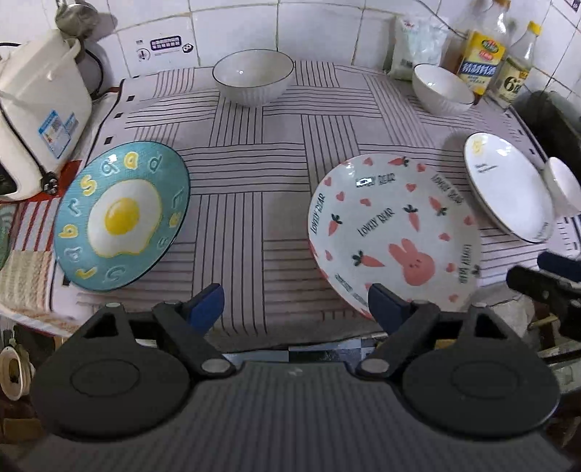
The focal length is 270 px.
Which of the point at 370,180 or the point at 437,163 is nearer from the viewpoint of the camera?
the point at 370,180

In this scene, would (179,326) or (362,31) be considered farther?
(362,31)

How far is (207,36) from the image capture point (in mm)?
386

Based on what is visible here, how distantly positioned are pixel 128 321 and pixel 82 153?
0.42m

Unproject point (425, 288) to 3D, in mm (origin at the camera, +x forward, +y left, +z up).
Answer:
(249, -133, -66)

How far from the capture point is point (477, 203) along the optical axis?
1.037 ft

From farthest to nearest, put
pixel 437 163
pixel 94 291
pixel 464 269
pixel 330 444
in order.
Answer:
1. pixel 437 163
2. pixel 464 269
3. pixel 94 291
4. pixel 330 444

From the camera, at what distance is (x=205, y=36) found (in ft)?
1.27

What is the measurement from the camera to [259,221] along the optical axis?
0.29 m

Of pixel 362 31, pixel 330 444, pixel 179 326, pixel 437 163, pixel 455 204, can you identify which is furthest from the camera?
pixel 362 31

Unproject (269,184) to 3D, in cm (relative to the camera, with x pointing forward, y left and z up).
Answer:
(31.3, 2.9, 4.6)

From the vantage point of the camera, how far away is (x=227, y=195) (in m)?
0.30

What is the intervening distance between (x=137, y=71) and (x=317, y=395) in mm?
593

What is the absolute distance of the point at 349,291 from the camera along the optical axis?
23.8 centimetres

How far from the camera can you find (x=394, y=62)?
42.9 cm

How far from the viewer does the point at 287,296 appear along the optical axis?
0.25 m

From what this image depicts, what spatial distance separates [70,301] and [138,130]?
0.887 ft

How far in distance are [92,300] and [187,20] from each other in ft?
1.50

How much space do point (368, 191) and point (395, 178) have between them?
0.04 m

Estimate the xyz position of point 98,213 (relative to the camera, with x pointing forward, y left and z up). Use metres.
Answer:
(0.282, 0.249, 0.013)

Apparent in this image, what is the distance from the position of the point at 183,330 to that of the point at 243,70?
0.41m

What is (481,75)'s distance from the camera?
0.38m

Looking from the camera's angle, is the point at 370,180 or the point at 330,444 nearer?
the point at 330,444
